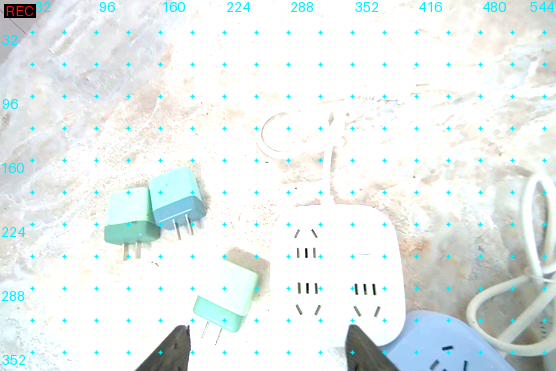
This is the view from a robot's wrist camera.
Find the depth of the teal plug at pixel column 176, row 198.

0.201 m

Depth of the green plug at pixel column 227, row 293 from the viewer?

0.176 m

